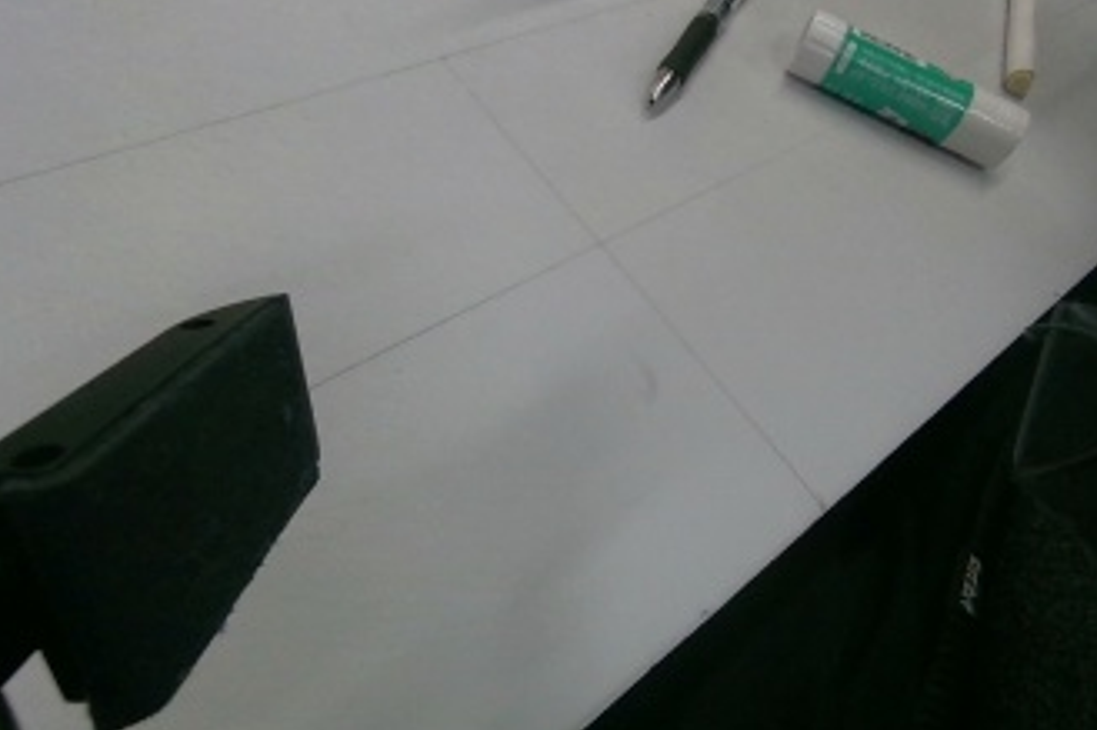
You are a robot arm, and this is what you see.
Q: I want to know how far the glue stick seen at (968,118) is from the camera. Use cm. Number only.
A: 28.4
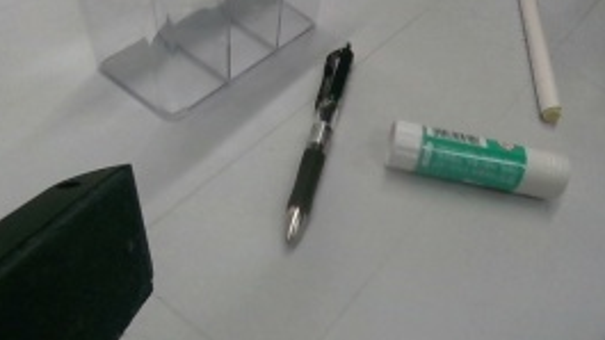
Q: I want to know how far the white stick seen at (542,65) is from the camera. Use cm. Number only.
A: 33.0
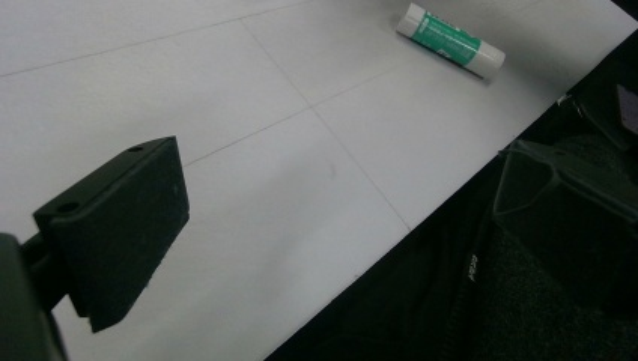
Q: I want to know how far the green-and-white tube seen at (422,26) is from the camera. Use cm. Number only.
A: 27.9
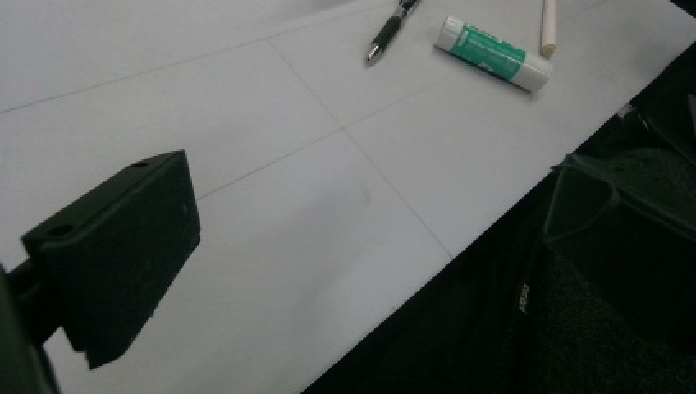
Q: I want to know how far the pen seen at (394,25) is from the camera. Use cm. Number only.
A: 28.7
